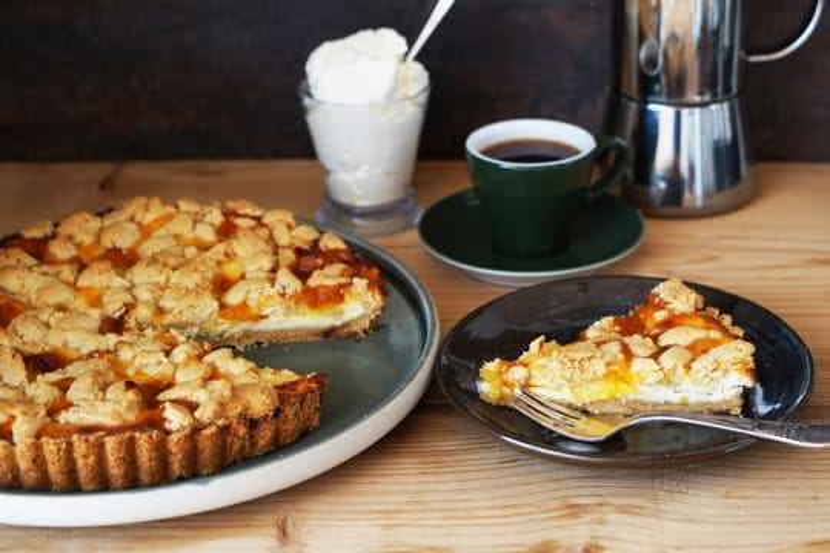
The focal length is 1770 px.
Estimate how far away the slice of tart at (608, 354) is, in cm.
96.9
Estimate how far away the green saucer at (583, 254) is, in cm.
116.3
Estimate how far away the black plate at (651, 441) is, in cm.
100.6
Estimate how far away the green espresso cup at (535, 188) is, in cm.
113.9
